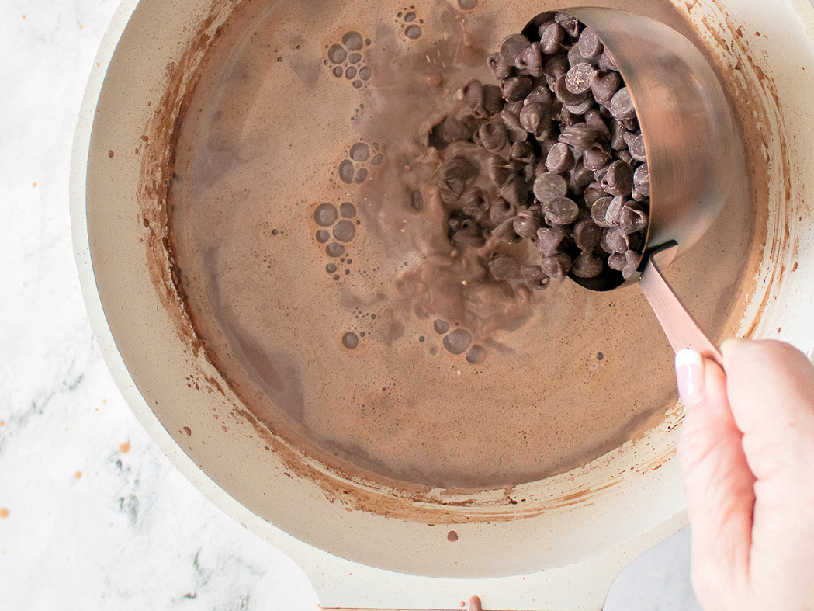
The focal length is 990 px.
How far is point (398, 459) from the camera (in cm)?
34.4
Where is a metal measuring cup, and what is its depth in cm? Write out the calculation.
Position in the image: (670, 152)
Opposite edges: (651, 18), (698, 351)
Span in the image = √((698 - 651)² + (351 - 18)²) = 336 px
Real span ≈ 10.2 cm
Distance = focal length × real span / span in the image = 990 × 10.2 / 336 = 30.1 cm
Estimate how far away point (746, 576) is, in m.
0.222
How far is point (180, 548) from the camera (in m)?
0.348
